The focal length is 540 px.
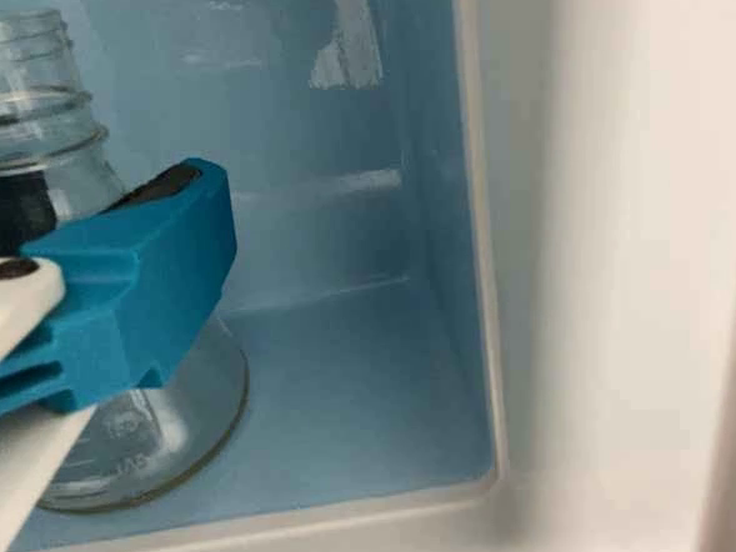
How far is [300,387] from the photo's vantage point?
0.699 feet

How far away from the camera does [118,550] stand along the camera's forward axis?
0.164 m

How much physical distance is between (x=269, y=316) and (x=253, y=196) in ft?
0.192

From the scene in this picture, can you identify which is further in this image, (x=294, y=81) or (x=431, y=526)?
(x=294, y=81)

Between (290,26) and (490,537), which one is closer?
(490,537)

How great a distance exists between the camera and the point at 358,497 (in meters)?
0.166

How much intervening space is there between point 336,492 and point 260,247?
0.423 feet

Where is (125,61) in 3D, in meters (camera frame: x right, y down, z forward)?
(-0.097, -0.086, 0.218)

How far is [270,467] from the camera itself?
18.0cm

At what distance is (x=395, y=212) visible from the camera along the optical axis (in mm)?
254

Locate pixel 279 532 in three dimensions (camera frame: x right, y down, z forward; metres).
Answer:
(-0.026, 0.075, 0.161)

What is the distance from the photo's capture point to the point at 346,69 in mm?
225

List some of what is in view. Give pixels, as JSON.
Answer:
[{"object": "flask", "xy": [158, 432]}]

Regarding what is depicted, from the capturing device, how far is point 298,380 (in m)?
0.218

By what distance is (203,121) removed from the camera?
0.760 feet

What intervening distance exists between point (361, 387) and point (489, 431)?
58 mm

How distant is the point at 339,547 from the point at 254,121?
0.549 feet

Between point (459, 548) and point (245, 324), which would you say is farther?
point (245, 324)
